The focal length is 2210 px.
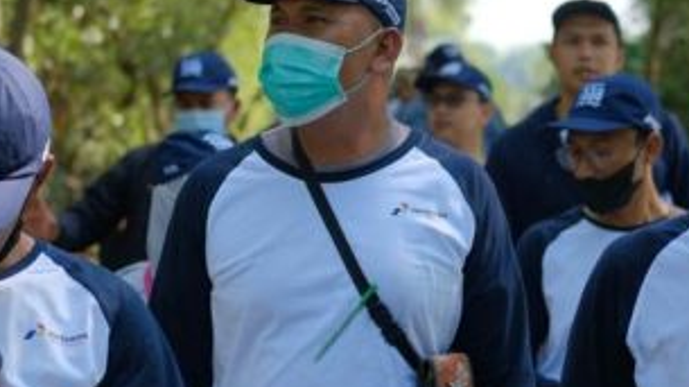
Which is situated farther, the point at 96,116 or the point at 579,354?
the point at 96,116

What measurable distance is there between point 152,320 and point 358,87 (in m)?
0.90

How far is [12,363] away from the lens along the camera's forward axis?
3.51m

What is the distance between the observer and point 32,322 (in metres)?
3.53

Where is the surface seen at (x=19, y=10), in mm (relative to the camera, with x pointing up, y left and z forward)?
(1249, 2222, 15097)

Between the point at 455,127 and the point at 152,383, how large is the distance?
5761 mm

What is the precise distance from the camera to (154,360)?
3.64m

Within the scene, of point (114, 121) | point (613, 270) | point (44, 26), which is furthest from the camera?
point (114, 121)

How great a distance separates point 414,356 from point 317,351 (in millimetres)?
191

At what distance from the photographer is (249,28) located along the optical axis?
29.8 metres

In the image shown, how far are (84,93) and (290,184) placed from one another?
20.0 meters

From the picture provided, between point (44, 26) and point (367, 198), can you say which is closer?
point (367, 198)

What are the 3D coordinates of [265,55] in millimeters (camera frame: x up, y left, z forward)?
(276, 159, 4436)

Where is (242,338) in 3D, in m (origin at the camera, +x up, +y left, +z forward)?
(-0.28, 0.20, 4.29)

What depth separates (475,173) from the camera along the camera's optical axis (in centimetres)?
442

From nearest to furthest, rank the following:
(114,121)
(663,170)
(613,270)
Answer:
1. (613,270)
2. (663,170)
3. (114,121)

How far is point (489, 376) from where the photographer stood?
14.4ft

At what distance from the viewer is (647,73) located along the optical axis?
2589 centimetres

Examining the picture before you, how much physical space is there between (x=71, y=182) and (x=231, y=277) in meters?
18.1

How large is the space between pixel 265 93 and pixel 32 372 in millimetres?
1037

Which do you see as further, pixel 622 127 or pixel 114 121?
pixel 114 121

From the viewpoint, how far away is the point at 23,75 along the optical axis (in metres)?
3.58

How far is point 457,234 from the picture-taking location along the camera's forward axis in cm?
433
